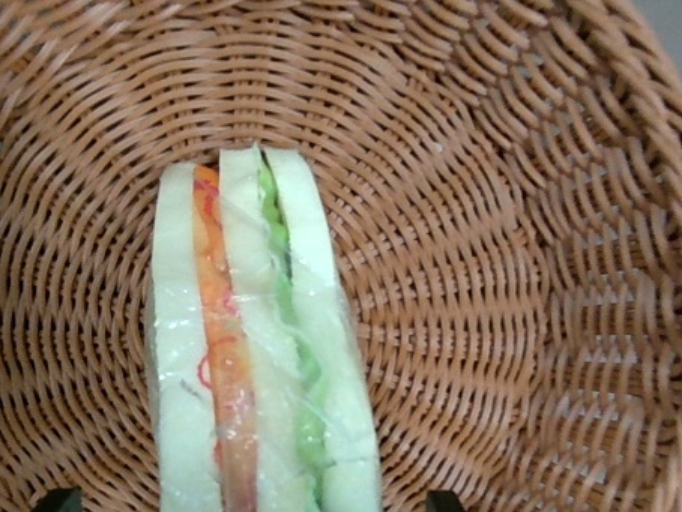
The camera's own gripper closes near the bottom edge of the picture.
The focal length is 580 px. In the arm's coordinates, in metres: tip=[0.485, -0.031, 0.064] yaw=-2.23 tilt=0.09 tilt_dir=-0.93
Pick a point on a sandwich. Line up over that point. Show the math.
Sandwich: pixel (268, 457)
Going straight down, the gripper lands at: (258, 499)
Error right in the image ≈ 0.004 m
Error up in the image ≈ 0.023 m
Image right, in the arm's axes = (cos(yaw), sin(yaw)) = (cos(-2.23), sin(-2.23)) = (-0.612, -0.790)
Image up, in the arm's axes = (-sin(yaw), cos(yaw)) = (0.790, -0.612)
Move = error right · image right + error up · image up = 0.004 · (-0.612, -0.790) + 0.023 · (0.790, -0.612) = (0.016, -0.017) m
Target = tip + move = (0.485, -0.031) + (0.016, -0.017) = (0.501, -0.048) m
Distance to move = √(0.016² + (-0.017)²) = 0.023 m
Lined up before the move (within 0.02 m)? 0.023 ≥ 0.02, so no
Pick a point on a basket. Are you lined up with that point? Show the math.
Basket: pixel (540, 246)
Going straight down, the gripper lands at: (258, 499)
Error right in the image ≈ 0.101 m
Error up in the image ≈ 0.071 m
Image right, in the arm's axes = (cos(yaw), sin(yaw)) = (cos(-2.23), sin(-2.23)) = (-0.612, -0.790)
Image up, in the arm's axes = (-sin(yaw), cos(yaw)) = (0.790, -0.612)
Move = error right · image right + error up · image up = 0.101 · (-0.612, -0.790) + 0.071 · (0.790, -0.612) = (-0.006, -0.123) m
Target = tip + move = (0.485, -0.031) + (-0.006, -0.123) = (0.479, -0.154) m
Distance to move = √((-0.006)² + (-0.123)²) = 0.123 m
Lined up (within 0.02 m)? 0.123 ≥ 0.02, so no
